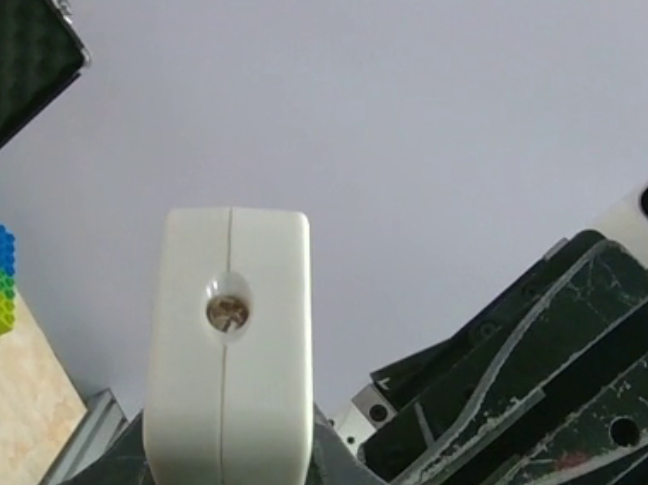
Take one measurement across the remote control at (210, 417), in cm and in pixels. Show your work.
Real size ≈ 2.0 cm
Opposite edges: (144, 417), (312, 417)
Apparent size = 312 − 144 = 168 px
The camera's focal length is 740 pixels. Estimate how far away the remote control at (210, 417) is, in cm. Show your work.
Distance = focal length × real size / apparent size = 740 × 2.0 / 168 = 8.8 cm
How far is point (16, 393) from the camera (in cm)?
76.5
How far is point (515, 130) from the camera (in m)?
0.821
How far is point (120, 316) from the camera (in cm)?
93.1
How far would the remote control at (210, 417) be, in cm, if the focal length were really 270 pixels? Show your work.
Distance = focal length × real size / apparent size = 270 × 2.0 / 168 = 3.2 cm
